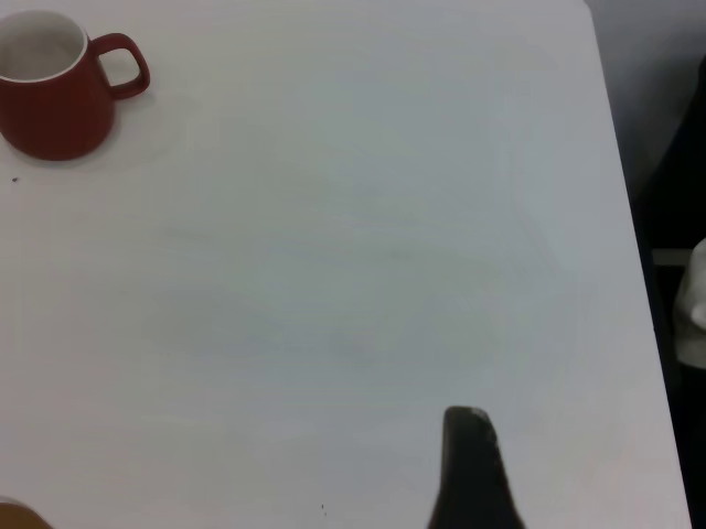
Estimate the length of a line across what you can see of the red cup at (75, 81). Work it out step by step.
Actual span ≈ 10.2 cm
Endpoints: (75, 22), (75, 157)
Span in the image = 157 - 22 = 135 px
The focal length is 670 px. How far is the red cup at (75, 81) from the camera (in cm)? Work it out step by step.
Distance = focal length × actual span / span in the image = 670 × 10.2 / 135 = 50.6 cm
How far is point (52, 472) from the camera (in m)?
0.437
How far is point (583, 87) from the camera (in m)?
0.643
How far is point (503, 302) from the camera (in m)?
0.523
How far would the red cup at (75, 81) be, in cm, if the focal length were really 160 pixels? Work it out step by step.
Distance = focal length × actual span / span in the image = 160 × 10.2 / 135 = 12.1 cm
